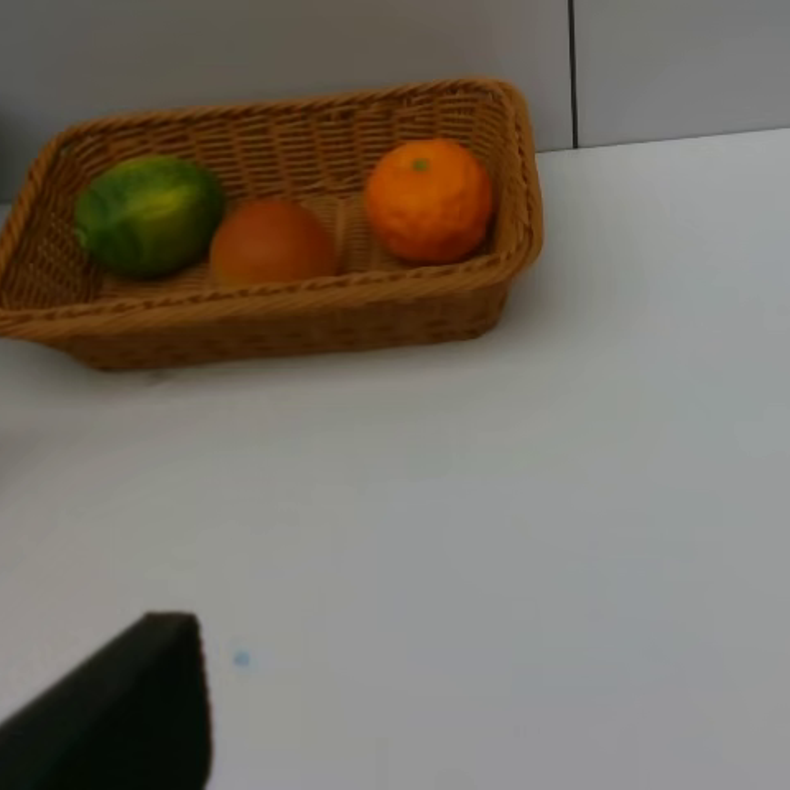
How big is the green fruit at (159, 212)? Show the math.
True size ≈ 8.5 cm
Edges: (79, 240), (221, 192)
Size in the image = √((221 − 79)² + (240 − 192)²) = 150 px
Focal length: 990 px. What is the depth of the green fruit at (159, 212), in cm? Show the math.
Distance = focal length × true size ÷ size in the image = 990 × 8.5 ÷ 150 = 56.1 cm
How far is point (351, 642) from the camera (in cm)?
43.9
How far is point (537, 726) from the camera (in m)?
0.404
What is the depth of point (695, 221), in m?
0.639
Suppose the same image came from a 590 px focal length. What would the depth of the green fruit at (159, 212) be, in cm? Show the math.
Distance = focal length × true size ÷ size in the image = 590 × 8.5 ÷ 150 = 33.4 cm
